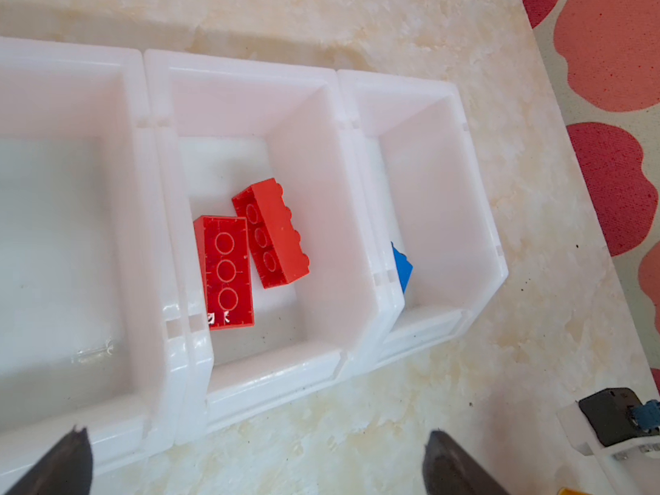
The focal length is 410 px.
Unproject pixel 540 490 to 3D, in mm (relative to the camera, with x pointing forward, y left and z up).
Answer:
(429, -185, -205)

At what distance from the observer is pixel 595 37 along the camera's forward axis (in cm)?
62.6

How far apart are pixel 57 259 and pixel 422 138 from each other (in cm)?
27.9

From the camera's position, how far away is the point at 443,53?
1.555ft

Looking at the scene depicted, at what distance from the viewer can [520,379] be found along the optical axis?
1.455 ft

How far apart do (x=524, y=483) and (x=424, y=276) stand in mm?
205

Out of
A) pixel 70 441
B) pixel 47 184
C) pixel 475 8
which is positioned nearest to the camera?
pixel 70 441

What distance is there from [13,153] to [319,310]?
0.678ft

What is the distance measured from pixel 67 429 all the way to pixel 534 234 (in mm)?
490

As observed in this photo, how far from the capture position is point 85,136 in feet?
0.726

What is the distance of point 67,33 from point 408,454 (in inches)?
14.70

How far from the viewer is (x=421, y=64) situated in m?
0.445

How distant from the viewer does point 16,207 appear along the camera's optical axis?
0.197 meters

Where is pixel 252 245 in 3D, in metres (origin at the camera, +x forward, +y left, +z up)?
(0.278, 0.055, 0.002)

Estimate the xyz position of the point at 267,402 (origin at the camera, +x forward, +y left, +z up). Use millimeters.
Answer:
(238, 38, -82)

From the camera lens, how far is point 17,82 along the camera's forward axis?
0.154 m

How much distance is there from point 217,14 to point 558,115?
49.5 cm

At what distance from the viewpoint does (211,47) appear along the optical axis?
0.956 feet

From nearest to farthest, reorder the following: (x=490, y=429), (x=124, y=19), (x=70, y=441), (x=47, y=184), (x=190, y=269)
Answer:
(x=70, y=441) < (x=190, y=269) < (x=47, y=184) < (x=124, y=19) < (x=490, y=429)

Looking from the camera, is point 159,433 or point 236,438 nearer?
point 159,433

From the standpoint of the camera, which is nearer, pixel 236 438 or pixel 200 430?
pixel 200 430

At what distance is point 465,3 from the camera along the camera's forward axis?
0.521 metres

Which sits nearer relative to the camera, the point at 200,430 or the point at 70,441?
the point at 70,441
